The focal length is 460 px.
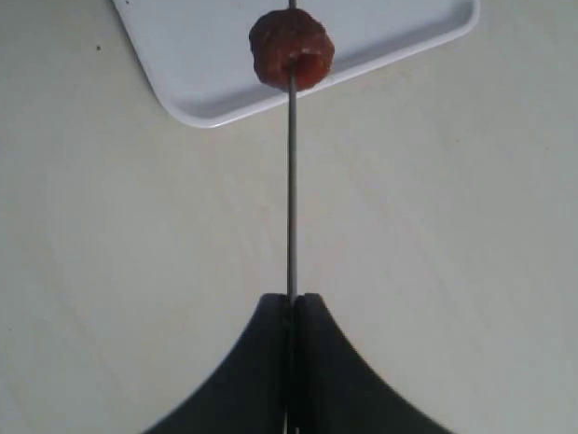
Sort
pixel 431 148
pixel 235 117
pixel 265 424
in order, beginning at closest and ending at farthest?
pixel 265 424
pixel 235 117
pixel 431 148

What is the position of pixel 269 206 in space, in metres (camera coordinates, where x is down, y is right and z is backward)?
(-0.007, -0.012, -0.299)

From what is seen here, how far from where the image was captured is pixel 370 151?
320 millimetres

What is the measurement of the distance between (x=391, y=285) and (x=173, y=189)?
156 mm

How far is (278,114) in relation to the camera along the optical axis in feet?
1.009

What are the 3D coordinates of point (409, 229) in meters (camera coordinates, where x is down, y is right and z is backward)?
(0.008, 0.084, -0.320)

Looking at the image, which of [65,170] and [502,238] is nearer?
[65,170]

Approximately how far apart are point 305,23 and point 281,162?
186 mm

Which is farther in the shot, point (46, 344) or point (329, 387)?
point (46, 344)

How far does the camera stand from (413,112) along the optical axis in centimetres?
33.2

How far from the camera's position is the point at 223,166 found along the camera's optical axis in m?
0.295

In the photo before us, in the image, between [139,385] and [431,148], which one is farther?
[431,148]

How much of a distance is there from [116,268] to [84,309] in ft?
0.091

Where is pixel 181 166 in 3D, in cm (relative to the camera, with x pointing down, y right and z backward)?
(-3.2, -6.8, -28.8)

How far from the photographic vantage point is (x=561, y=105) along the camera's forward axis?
363mm

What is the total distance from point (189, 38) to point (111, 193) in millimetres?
113

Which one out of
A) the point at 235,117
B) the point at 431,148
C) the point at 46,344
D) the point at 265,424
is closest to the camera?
the point at 265,424

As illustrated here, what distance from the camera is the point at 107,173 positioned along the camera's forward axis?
0.911ft

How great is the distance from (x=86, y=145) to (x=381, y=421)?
0.260 metres

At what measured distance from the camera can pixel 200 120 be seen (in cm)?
29.2

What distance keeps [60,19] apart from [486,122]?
0.986 ft

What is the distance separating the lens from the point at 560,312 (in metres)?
0.337

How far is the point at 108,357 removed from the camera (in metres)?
0.265
